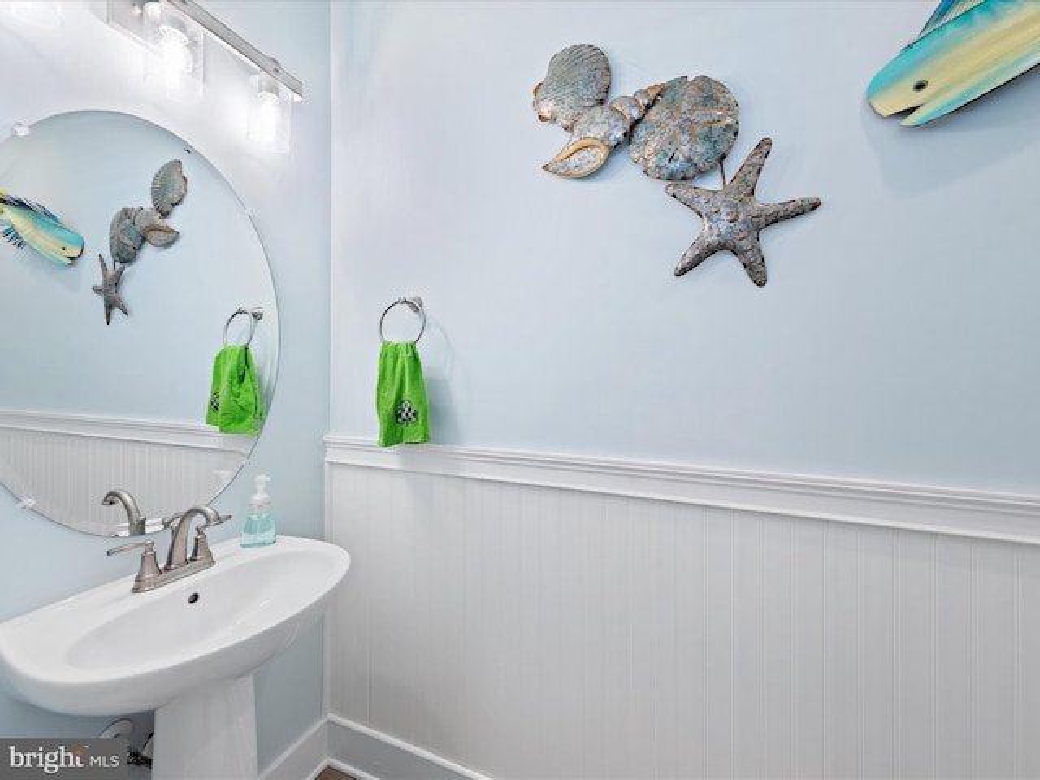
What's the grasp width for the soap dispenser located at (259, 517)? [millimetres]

58 millimetres

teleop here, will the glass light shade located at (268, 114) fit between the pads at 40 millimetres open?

No

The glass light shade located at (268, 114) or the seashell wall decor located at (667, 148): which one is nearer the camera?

The seashell wall decor

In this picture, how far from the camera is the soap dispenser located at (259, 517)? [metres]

1.236 metres

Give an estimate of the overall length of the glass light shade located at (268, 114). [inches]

6.6 inches

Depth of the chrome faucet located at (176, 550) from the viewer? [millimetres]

1081 millimetres

